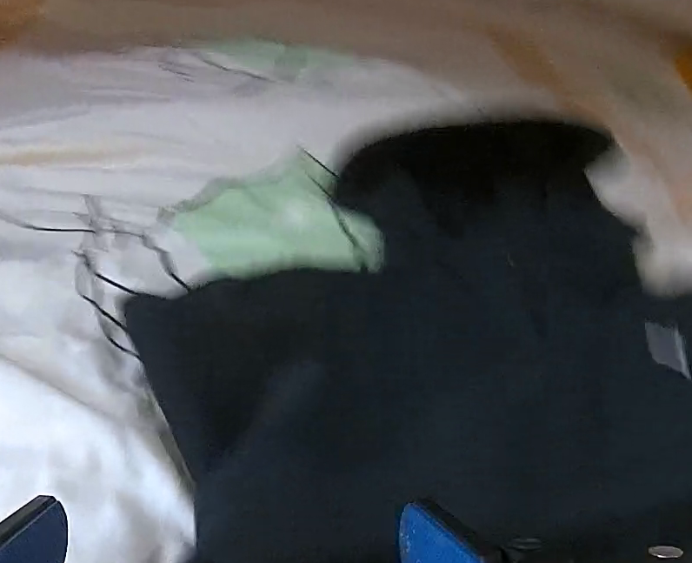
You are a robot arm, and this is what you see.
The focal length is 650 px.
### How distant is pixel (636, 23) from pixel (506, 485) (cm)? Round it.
124 centimetres.

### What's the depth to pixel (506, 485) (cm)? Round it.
26 centimetres.

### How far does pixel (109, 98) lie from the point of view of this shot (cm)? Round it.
61 centimetres.

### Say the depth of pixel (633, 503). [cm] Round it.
26 centimetres.

